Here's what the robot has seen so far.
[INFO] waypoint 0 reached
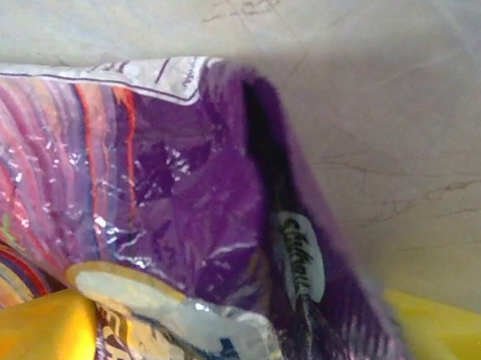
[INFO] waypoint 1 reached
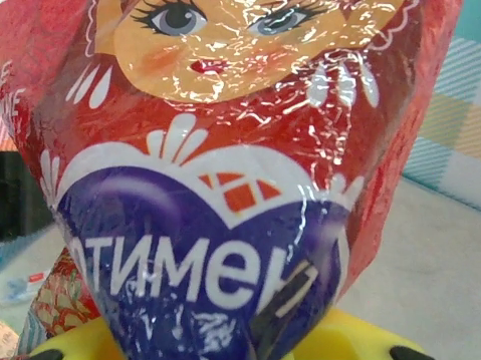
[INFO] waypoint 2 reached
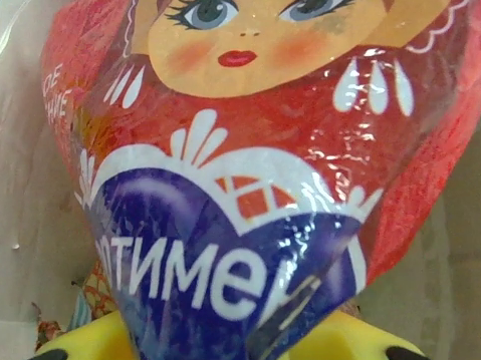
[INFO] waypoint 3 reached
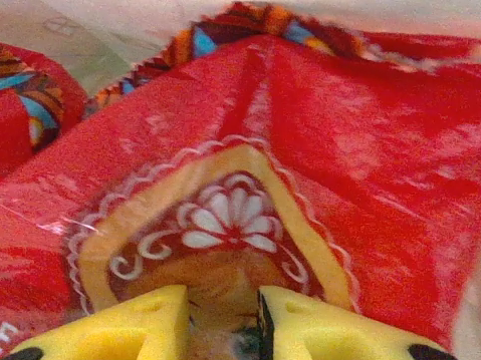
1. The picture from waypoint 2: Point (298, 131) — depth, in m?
0.061
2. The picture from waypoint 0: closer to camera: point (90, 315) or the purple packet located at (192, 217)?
purple packet located at (192, 217)
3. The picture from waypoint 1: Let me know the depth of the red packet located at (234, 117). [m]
0.061
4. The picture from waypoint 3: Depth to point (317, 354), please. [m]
0.073
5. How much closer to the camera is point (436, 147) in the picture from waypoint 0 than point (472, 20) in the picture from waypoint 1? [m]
0.415
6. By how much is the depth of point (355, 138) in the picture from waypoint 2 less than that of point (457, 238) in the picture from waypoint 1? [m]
0.535
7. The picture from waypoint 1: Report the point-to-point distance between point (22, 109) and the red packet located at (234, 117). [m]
0.045
